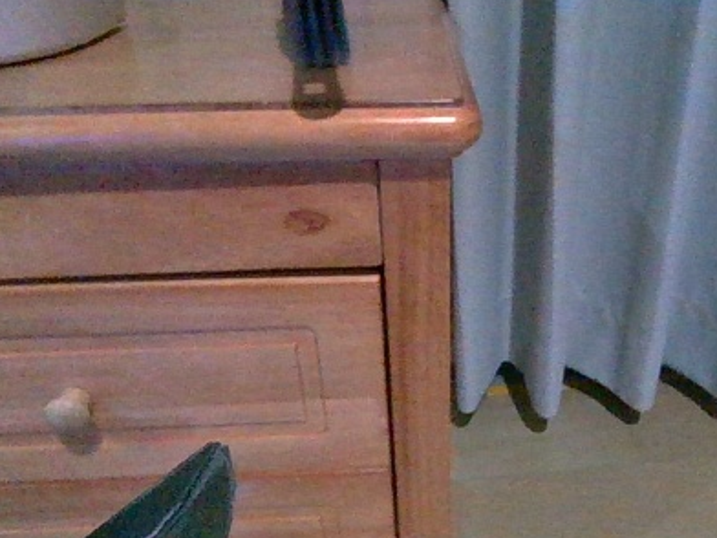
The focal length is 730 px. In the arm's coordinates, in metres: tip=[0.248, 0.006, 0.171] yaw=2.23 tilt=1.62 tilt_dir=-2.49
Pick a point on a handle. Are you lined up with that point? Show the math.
Handle: at (68, 414)
Going straight down, the gripper lands: below the picture
Error right in the picture ≈ -0.241 m
Error up in the picture ≈ 0.262 m
Picture right, in the arm's axes = (cos(yaw), sin(yaw)) = (cos(2.23), sin(2.23)) = (-0.612, 0.790)
Picture up, in the arm's axes = (-sin(yaw), cos(yaw)) = (-0.790, -0.612)
Move = error right × picture right + error up × picture up = -0.241 × (-0.612, 0.790) + 0.262 × (-0.790, -0.612) = (-0.059, -0.351) m
Goal = tip + move = (0.248, 0.006) + (-0.059, -0.351) = (0.189, -0.345) m
Distance to move = √((-0.059)² + (-0.351)²) = 0.356 m
Lined up (within 0.02 m)? 0.356 ≥ 0.02, so no
